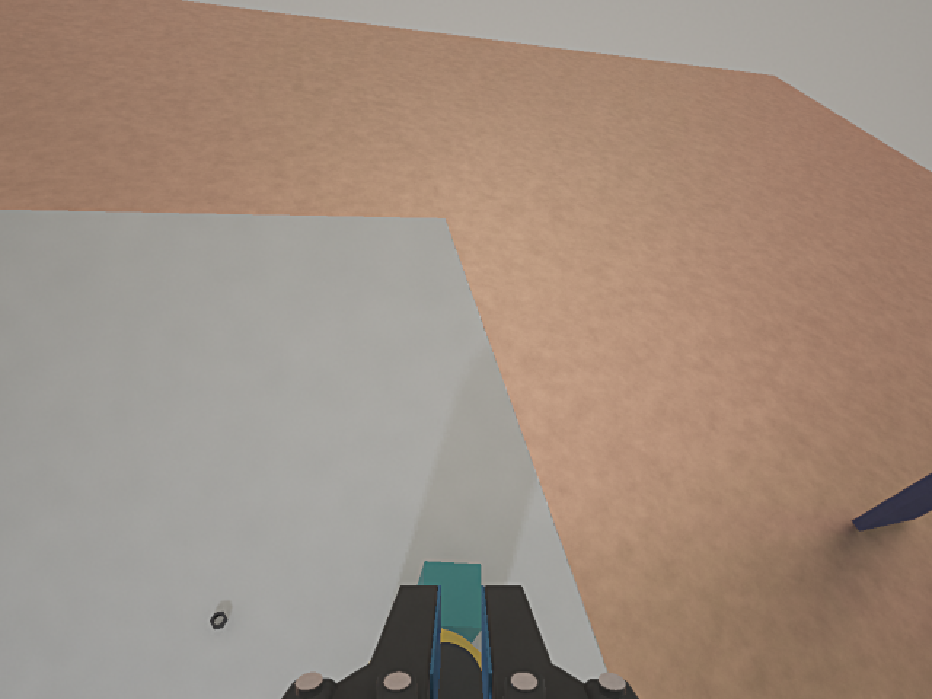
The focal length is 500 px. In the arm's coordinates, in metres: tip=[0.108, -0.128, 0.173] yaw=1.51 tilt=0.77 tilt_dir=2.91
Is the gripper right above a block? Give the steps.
Block: at (457, 594)
Going straight down, the gripper lands at: (424, 687)
Offset right in the image ≈ 0.034 m
Offset up in the image ≈ 0.074 m
Image right, in the arm's axes = (cos(yaw), sin(yaw)) = (cos(1.51), sin(1.51)) = (0.061, 0.998)
Image up, in the arm's axes = (-sin(yaw), cos(yaw)) = (-0.998, 0.061)
Move = offset right × image right + offset up × image up = 0.034 × (0.061, 0.998) + 0.074 × (-0.998, 0.061) = (-0.072, 0.038) m
New position = tip + move = (0.108, -0.128) + (-0.072, 0.038) = (0.036, -0.090) m
Distance to move = √((-0.072)² + 0.038²) = 0.081 m
Lined up (within 0.02 m)? 0.081 ≥ 0.02, so no
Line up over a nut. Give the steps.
Nut: at (214, 616)
Going straight down, the gripper lands at: (424, 687)
Offset right in the image ≈ -0.128 m
Offset up in the image ≈ 0.066 m
Image right, in the arm's axes = (cos(yaw), sin(yaw)) = (cos(1.51), sin(1.51)) = (0.061, 0.998)
Image up, in the arm's axes = (-sin(yaw), cos(yaw)) = (-0.998, 0.061)
Move = offset right × image right + offset up × image up = -0.128 × (0.061, 0.998) + 0.066 × (-0.998, 0.061) = (-0.074, -0.124) m
New position = tip + move = (0.108, -0.128) + (-0.074, -0.124) = (0.034, -0.252) m
Distance to move = √((-0.074)² + (-0.124)²) = 0.144 m
Lined up before the move (within 0.02 m)? 0.144 ≥ 0.02, so no
